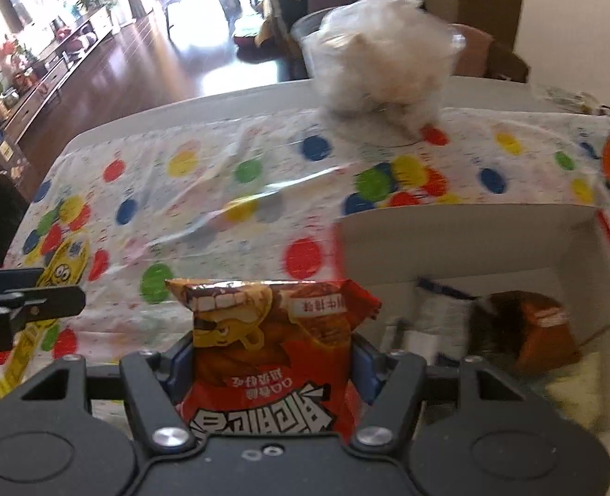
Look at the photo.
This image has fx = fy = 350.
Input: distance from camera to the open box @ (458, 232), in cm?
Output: Roughly 28.8 cm.
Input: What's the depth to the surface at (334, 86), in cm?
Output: About 44.6 cm.
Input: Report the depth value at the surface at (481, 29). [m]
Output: That's 1.730 m.
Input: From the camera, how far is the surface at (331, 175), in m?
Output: 0.442 m or so.
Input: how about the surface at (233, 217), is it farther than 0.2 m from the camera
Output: yes
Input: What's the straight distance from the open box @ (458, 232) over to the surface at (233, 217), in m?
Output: ~0.259 m
